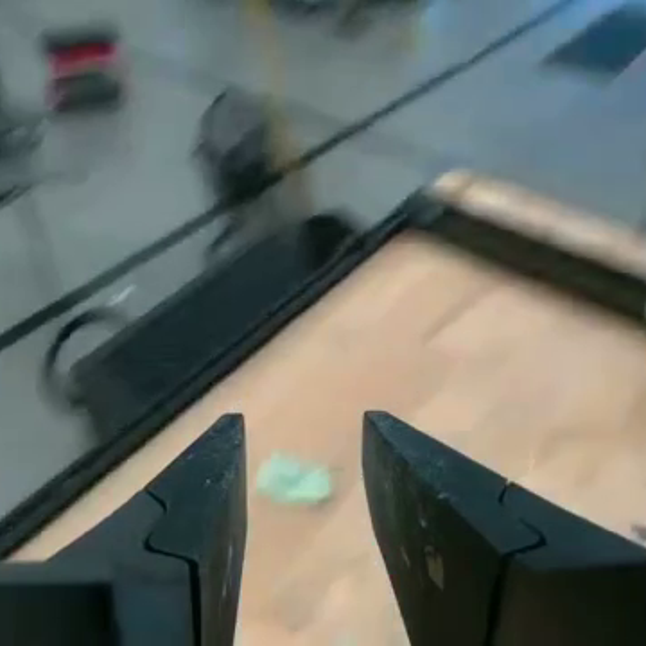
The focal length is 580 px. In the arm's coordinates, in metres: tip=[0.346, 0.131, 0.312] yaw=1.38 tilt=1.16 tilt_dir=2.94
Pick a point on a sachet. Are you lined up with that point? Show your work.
Sachet: at (293, 476)
Going straight down, the gripper lands: below the image
Gap right in the image ≈ 0.032 m
Gap up in the image ≈ 0.195 m
Image right, in the arm's axes = (cos(yaw), sin(yaw)) = (cos(1.38), sin(1.38)) = (0.190, 0.982)
Image up, in the arm's axes = (-sin(yaw), cos(yaw)) = (-0.982, 0.190)
Move = gap right * image right + gap up * image up = 0.032 * (0.190, 0.982) + 0.195 * (-0.982, 0.190) = (-0.185, 0.068) m
New position = tip + move = (0.346, 0.131) + (-0.185, 0.068) = (0.161, 0.199) m
Distance to move = sqrt((-0.185)^2 + 0.068^2) = 0.197 m
Lined up (within 0.02 m)? 0.197 >= 0.02, so no
